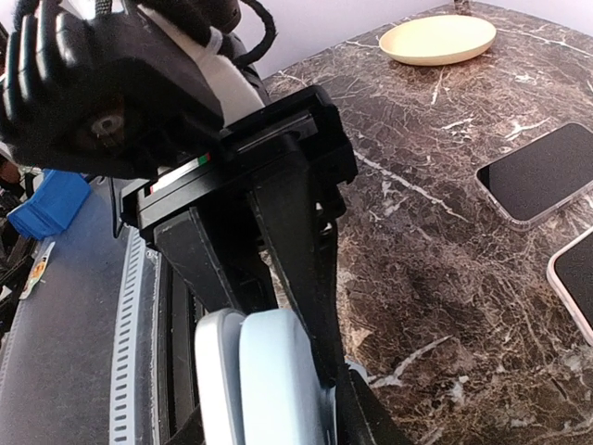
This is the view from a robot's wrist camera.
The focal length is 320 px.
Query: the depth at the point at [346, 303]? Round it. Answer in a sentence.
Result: The point at [346, 303] appears at a camera distance of 9in.
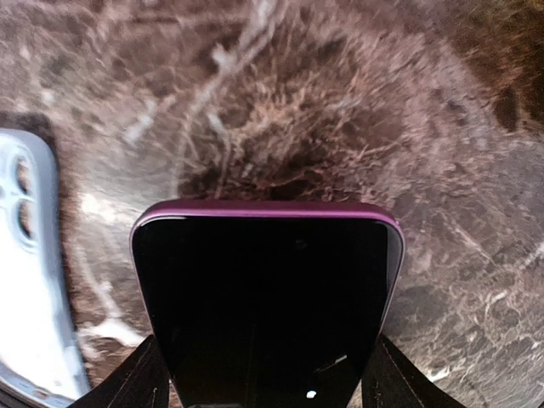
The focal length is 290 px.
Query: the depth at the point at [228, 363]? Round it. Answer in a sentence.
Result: The point at [228, 363] appears at a camera distance of 4in.
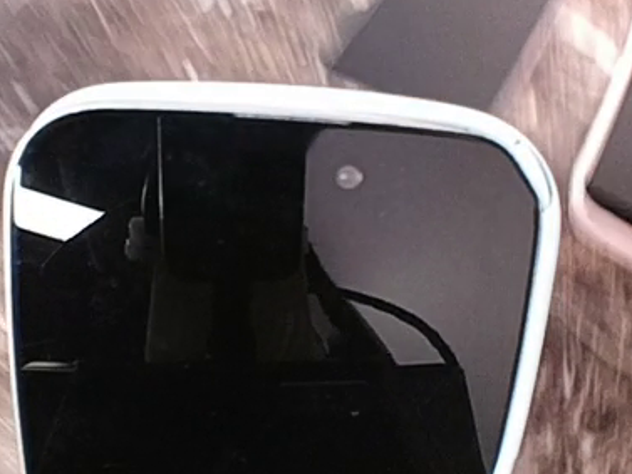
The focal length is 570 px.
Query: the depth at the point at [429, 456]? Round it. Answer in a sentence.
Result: The point at [429, 456] appears at a camera distance of 3in.
